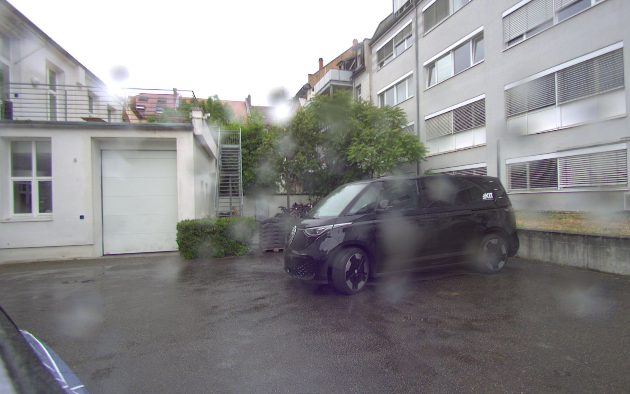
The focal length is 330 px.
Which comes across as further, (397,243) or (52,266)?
(52,266)

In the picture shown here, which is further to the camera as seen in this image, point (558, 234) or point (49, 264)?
point (49, 264)

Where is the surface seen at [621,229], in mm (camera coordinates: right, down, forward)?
(6086, 632, 6401)

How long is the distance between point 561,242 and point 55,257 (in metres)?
13.0

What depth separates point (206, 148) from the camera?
524 inches

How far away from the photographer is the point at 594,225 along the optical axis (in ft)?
23.2

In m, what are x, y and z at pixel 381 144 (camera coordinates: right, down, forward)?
(3.49, -2.42, 16.02)

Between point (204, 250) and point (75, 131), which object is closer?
point (204, 250)

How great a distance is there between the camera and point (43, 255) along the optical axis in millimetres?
9624

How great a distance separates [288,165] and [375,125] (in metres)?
5.09

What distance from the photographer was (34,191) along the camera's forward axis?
1196cm

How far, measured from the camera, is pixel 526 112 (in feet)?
43.2

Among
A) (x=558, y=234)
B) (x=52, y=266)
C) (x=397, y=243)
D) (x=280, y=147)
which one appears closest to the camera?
(x=397, y=243)

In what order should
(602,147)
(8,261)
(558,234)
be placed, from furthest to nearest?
1. (602,147)
2. (8,261)
3. (558,234)

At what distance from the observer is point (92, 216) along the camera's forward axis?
32.5 feet

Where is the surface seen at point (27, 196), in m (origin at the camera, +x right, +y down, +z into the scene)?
(-9.95, 0.01, 11.51)

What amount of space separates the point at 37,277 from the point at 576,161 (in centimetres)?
1781

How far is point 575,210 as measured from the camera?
448 inches

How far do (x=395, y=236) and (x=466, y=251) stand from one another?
1464mm

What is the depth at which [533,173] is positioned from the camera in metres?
12.9

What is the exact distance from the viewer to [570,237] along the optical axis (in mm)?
6441

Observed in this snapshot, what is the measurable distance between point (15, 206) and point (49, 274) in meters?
2.40

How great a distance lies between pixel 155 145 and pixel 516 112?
48.5 ft
